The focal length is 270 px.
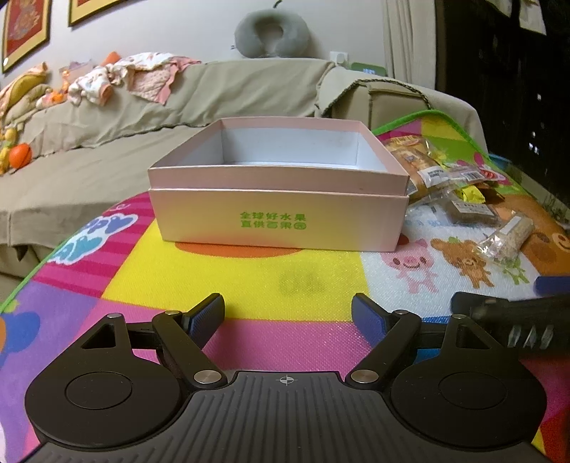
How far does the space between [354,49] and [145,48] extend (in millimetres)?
1175

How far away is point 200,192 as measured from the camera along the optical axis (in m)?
0.19

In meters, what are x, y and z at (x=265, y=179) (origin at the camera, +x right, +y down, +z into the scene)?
(-0.017, -0.047, 0.183)

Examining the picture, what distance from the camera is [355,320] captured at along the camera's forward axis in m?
0.14

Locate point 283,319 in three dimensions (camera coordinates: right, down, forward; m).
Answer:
(-0.004, 0.047, 0.163)

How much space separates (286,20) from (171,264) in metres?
1.33

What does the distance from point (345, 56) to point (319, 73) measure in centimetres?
17.8

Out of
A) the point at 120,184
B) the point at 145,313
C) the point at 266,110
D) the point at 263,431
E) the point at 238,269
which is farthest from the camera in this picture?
the point at 266,110

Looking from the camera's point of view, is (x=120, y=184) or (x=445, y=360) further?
(x=120, y=184)

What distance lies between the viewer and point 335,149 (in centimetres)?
35.8

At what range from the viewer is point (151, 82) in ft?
2.94

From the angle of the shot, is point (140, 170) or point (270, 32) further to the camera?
point (270, 32)

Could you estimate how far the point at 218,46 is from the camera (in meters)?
1.09

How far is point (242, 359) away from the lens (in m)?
0.14

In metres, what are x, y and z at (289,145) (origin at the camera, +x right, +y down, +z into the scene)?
(0.000, -0.146, 0.364)

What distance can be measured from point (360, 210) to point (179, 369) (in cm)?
16.4

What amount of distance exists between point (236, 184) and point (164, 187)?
0.06m

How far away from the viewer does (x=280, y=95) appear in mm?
953

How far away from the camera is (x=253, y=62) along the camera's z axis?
0.91 metres

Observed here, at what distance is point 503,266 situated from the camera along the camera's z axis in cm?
18.7

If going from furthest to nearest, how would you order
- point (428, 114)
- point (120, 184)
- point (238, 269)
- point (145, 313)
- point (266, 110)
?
point (266, 110), point (120, 184), point (428, 114), point (238, 269), point (145, 313)

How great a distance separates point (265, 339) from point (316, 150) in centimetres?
29.4

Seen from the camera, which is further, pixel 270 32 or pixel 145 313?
pixel 270 32
